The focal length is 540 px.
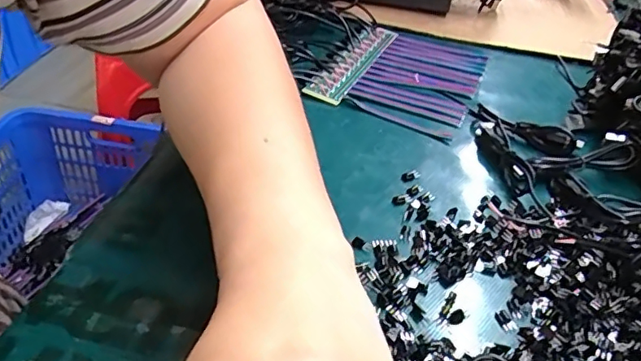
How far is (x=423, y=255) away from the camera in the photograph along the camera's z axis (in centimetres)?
30.3

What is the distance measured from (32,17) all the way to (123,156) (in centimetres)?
88.9

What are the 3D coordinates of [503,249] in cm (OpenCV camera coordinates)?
(10.4, 3.9, 30.4)

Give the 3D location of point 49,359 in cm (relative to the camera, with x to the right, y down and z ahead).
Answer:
(-12.2, 8.1, 24.2)

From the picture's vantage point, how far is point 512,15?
595 millimetres

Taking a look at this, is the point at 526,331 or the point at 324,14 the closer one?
the point at 526,331

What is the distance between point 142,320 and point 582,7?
61.7 cm

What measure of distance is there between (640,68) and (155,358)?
37.0cm

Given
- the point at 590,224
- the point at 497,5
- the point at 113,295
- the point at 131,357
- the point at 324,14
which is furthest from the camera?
the point at 497,5

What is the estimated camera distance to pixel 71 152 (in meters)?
1.095

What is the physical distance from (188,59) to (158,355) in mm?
160

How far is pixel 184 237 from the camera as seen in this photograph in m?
0.304

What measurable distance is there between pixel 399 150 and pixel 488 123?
0.076 meters

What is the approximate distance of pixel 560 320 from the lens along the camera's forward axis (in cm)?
26.4

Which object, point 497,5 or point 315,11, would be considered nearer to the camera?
point 315,11

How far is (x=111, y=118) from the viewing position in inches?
41.40

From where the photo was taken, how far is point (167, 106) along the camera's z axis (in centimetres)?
31.1

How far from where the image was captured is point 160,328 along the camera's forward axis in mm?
258

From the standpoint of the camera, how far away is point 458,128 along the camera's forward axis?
1.355ft

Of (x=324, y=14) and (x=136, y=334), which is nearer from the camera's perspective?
(x=136, y=334)

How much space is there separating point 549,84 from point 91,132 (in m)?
0.897

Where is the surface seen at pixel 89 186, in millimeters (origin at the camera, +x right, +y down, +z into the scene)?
(-495, 13, 1149)

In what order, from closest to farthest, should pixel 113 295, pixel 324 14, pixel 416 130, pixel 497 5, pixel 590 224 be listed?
1. pixel 113 295
2. pixel 590 224
3. pixel 416 130
4. pixel 324 14
5. pixel 497 5
